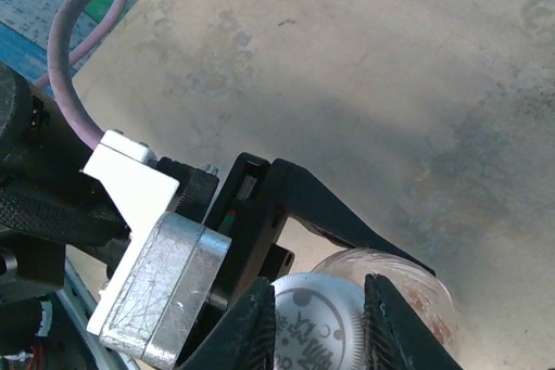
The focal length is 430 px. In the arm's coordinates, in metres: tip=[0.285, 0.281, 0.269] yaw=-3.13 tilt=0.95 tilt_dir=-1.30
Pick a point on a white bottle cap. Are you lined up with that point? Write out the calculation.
White bottle cap: pixel (316, 345)
Going straight down, the gripper lands at: (329, 300)
Gap right in the picture ≈ -0.003 m
Gap up in the picture ≈ -0.010 m
Picture right, in the arm's axes = (cos(yaw), sin(yaw)) = (cos(-3.13), sin(-3.13)) = (-1.000, -0.012)
Picture up, in the arm's axes = (-sin(yaw), cos(yaw)) = (0.012, -1.000)
Move = gap right · picture right + gap up · picture up = -0.003 · (-1.000, -0.012) + (-0.010) · (0.012, -1.000) = (0.003, 0.010) m
Target = tip + move = (0.285, 0.281) + (0.003, 0.010) = (0.288, 0.291) m
Distance to move = √(0.003² + 0.010²) = 0.010 m
Lined up (within 0.02 m)? 0.010 < 0.02, so yes
